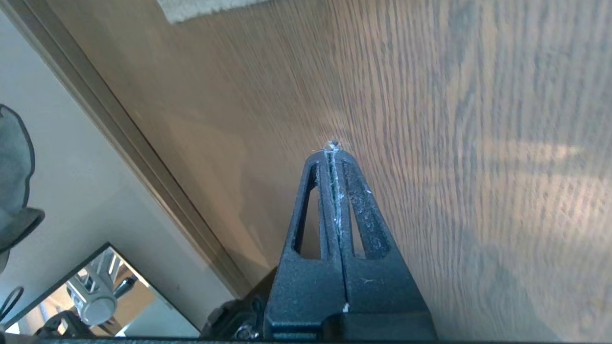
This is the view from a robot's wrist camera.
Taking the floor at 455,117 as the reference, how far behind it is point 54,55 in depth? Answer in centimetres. ~37.2 cm
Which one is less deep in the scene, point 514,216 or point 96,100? point 514,216
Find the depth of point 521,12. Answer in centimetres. ~18.6 cm
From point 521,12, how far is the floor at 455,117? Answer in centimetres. ~8.6 cm
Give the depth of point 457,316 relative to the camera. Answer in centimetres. ~44.3 cm
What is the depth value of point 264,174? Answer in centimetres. ~53.3 cm
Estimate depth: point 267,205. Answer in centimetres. ~60.4 cm
